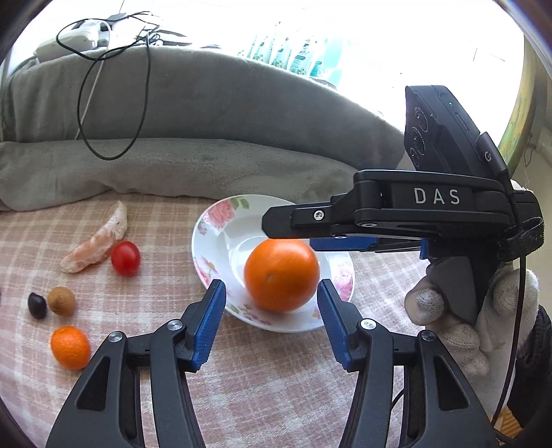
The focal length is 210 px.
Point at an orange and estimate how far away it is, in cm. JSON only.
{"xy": [281, 274], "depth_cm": 14.7}
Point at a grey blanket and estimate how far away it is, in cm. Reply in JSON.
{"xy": [207, 114], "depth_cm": 25.1}
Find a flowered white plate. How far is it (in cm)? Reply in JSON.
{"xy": [216, 215], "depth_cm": 23.0}
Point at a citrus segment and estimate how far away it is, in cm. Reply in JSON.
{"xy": [97, 246], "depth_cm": 15.6}
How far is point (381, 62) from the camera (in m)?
0.87
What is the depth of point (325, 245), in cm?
18.1
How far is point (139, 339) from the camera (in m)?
0.07
